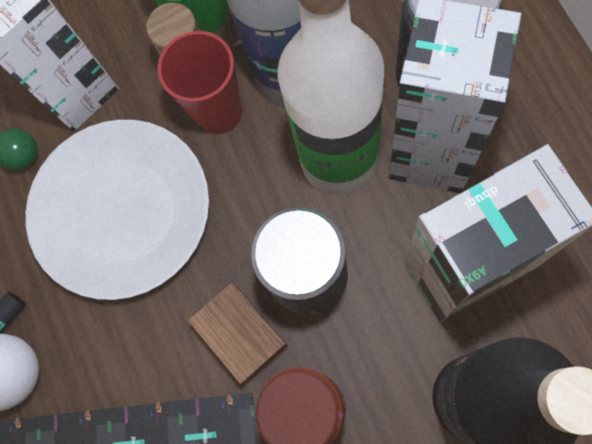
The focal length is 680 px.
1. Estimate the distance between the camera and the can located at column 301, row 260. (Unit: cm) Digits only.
53.2
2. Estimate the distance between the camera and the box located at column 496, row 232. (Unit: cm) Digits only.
45.7
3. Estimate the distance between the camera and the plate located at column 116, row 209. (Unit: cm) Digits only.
67.1
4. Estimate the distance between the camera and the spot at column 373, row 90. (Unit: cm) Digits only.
47.3
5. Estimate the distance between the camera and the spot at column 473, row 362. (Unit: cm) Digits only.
42.6
